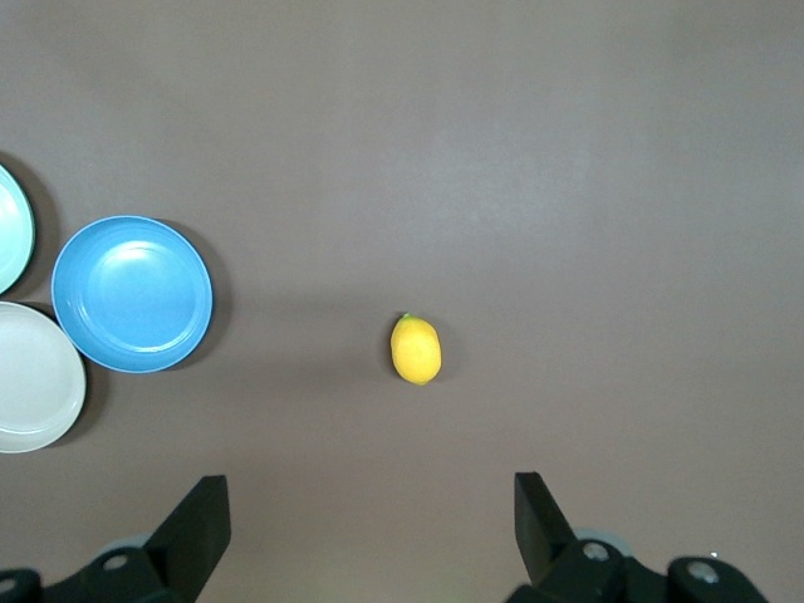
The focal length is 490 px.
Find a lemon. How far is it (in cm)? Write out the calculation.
Location: (415, 338)
Edges: (415, 317), (415, 383)
Span in the image = 383 - 317 = 66 px
Real span ≈ 8.1 cm
Distance = focal length × real span / span in the image = 490 × 8.1 / 66 = 60.1 cm
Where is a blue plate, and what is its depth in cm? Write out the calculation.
Location: (132, 288)
Edges: (52, 294), (211, 294)
Span in the image = 211 - 52 = 159 px
Real span ≈ 19.7 cm
Distance = focal length × real span / span in the image = 490 × 19.7 / 159 = 60.7 cm
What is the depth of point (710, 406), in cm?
65.3
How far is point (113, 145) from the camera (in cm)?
59.5
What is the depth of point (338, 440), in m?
0.654
